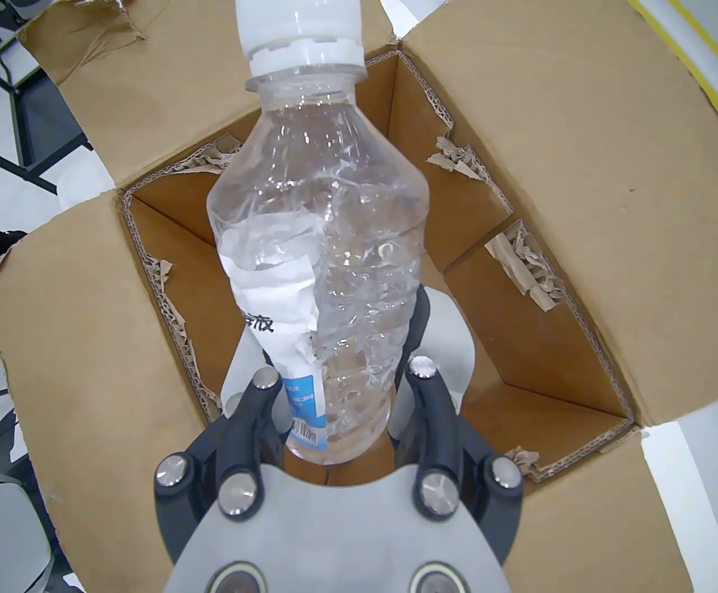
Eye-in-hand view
The picture puts the spot at pixel (271, 288) at a depth of 71 mm.
The 3D distance between the spot at pixel (277, 302) and the spot at pixel (271, 288) comes to 4 mm.
Seen from the camera, the spot at pixel (166, 441) lies at a depth of 165 mm.
From the viewpoint of this photo, the spot at pixel (422, 58) is 182 mm away.
The spot at pixel (608, 264) is at a depth of 151 mm.
With the spot at pixel (277, 302) set to zero depth, the spot at pixel (597, 473) sits at 75 mm.
A string stretched from the spot at pixel (608, 264) to the spot at pixel (619, 92) would measure 107 mm.
The depth of the spot at pixel (619, 92) is 143 mm.
